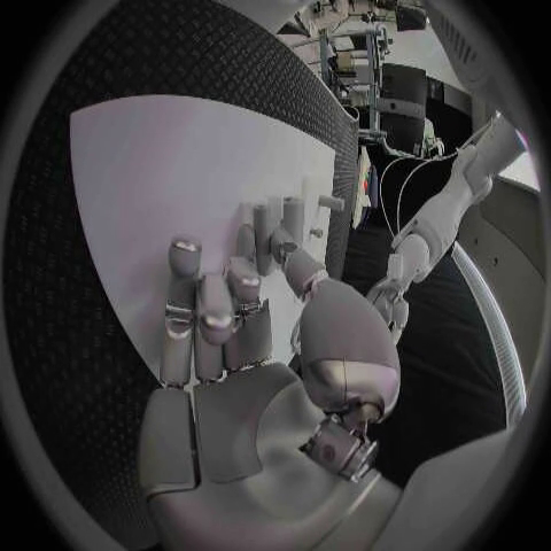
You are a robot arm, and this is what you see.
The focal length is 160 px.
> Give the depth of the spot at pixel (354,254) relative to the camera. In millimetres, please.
1734
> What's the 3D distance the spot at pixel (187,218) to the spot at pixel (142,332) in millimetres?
71
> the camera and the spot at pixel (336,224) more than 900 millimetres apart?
No
